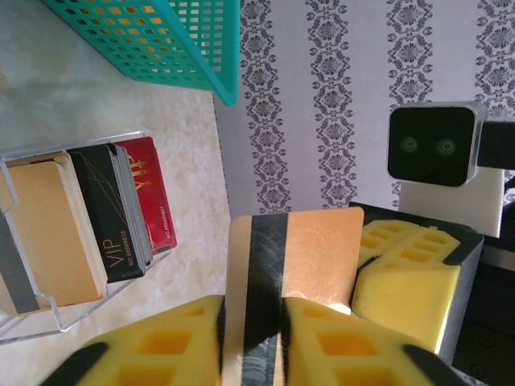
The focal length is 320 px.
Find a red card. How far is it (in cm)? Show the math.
Location: (142, 150)
Edge pixels: (134, 139), (170, 248)
Apparent span = sqrt((170 - 134)**2 + (248 - 139)**2) = 115 px
Real span ~ 9.0 cm
Distance = focal length * real span / apparent span = 320 * 9.0 / 115 = 25.0 cm
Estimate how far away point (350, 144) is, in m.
0.60
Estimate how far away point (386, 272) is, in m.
0.11
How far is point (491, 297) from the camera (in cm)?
14.6
